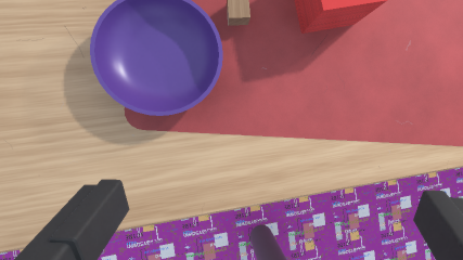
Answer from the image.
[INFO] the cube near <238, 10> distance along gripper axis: 6 inches
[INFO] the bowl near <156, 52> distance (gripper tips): 7 inches
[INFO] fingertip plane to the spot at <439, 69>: 8 inches
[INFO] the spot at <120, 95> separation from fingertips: 6 inches
